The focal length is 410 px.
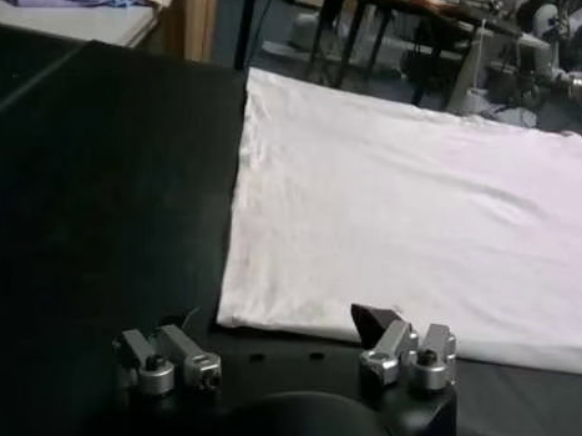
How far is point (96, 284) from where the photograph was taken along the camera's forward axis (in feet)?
0.815

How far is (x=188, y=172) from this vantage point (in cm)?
37.1

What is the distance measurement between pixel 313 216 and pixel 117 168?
6.96 inches

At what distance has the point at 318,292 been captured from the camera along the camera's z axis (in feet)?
0.955

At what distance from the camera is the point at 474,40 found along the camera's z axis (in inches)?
60.75

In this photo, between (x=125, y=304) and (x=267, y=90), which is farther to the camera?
(x=267, y=90)

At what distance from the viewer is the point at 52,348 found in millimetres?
210

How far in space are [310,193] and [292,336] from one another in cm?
16.6

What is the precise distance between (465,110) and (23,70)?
283.0 cm

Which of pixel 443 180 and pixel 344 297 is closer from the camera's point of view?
pixel 344 297

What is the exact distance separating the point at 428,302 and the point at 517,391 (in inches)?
3.02

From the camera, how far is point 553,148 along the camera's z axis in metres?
0.646

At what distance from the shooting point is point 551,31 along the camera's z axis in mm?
2329

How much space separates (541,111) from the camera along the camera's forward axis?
300.4 cm

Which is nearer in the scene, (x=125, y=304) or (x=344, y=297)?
(x=125, y=304)

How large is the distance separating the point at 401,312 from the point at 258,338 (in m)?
0.109

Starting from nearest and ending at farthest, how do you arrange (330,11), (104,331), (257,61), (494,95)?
1. (104,331)
2. (494,95)
3. (257,61)
4. (330,11)

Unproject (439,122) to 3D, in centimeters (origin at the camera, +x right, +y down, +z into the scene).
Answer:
(22.0, -14.2, 62.6)

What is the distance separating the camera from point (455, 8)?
1.607 metres

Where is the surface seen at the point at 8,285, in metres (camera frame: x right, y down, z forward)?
(-0.169, 0.041, 0.231)

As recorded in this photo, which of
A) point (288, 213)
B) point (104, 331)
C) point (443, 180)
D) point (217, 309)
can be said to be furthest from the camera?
point (443, 180)

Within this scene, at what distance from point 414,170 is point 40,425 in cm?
42.3

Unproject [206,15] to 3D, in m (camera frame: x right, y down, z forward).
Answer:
(-0.364, -0.863, 1.720)
